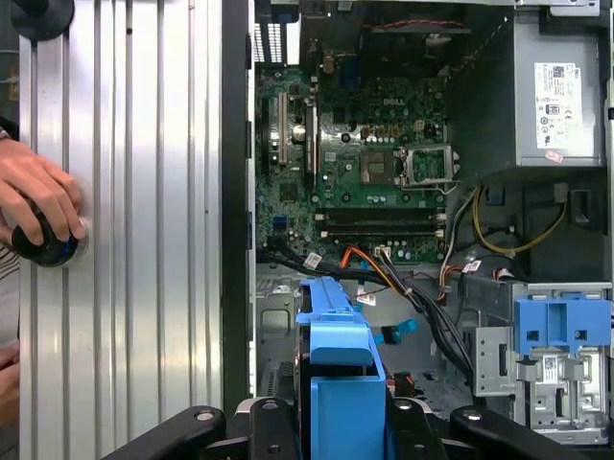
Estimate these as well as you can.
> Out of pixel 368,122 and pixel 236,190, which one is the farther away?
Pixel 368,122.
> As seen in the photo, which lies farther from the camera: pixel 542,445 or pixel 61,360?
Pixel 61,360.
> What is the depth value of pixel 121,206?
Around 0.483 meters.
